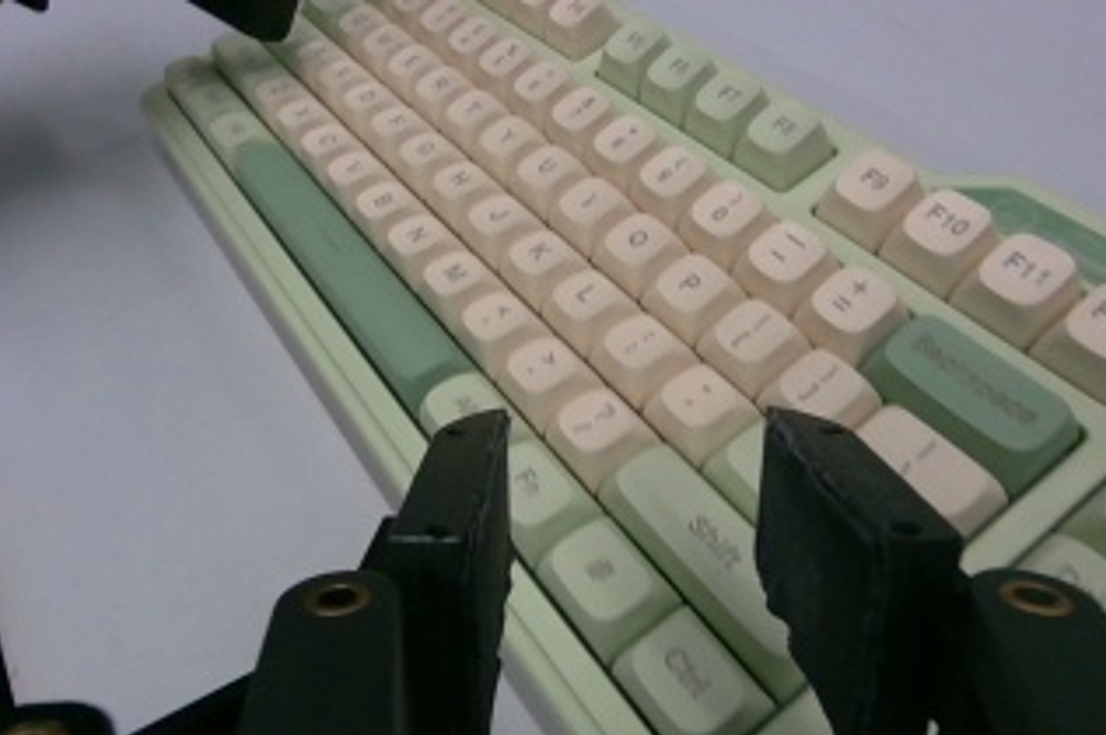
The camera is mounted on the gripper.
I want to know how far the Enter key at 932,372 is from the keyboard at 558,229.
Answer:
3.7 in
Longest side of the Enter key at 932,372 — how long?
Answer:
1.4 in
What does the Enter key at 932,372 measure across?
Answer:
0.7 in
What's the camera depth reading for the keyboard at 558,229?
Answer:
7.5 in
